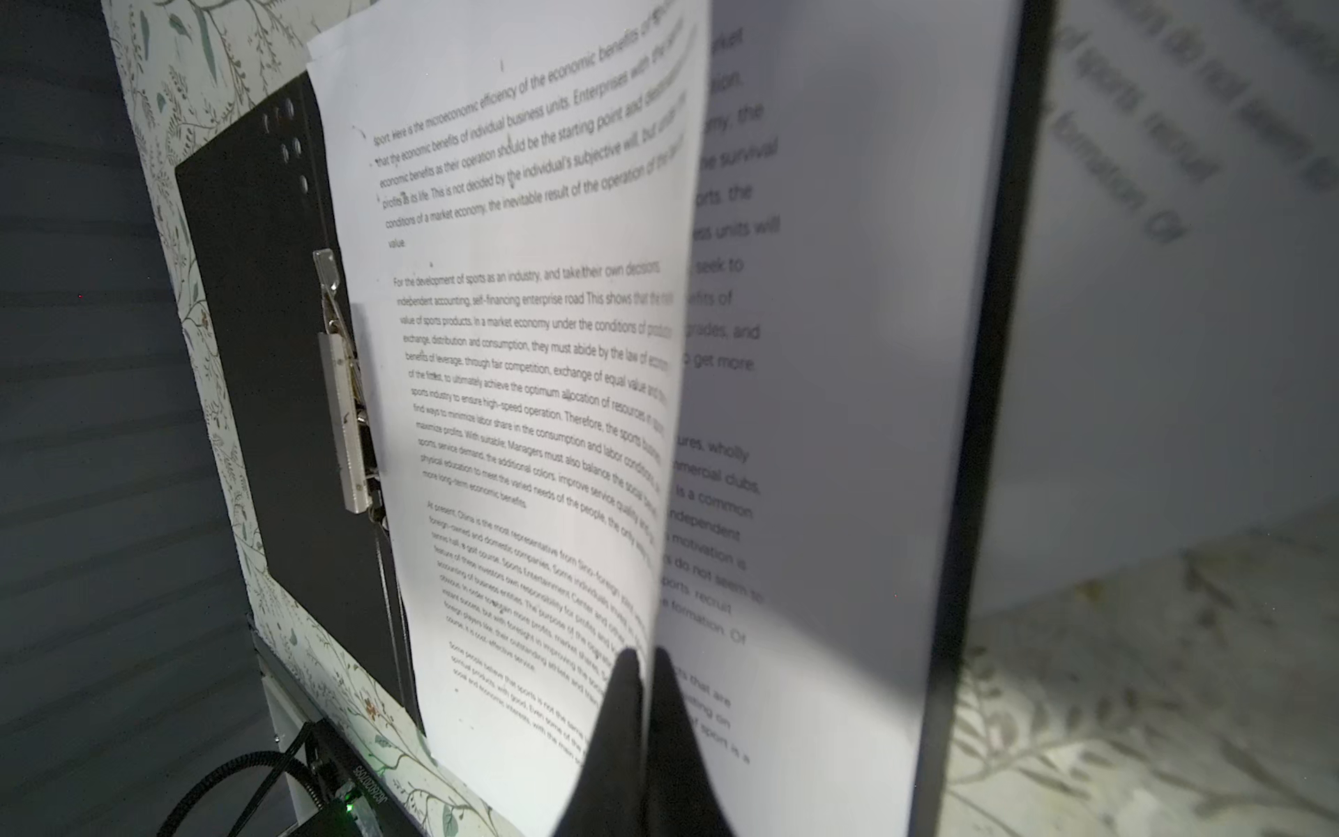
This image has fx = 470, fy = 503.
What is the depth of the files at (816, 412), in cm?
9.2
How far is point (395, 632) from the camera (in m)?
0.258
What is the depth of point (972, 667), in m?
0.090
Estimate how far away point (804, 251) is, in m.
0.089
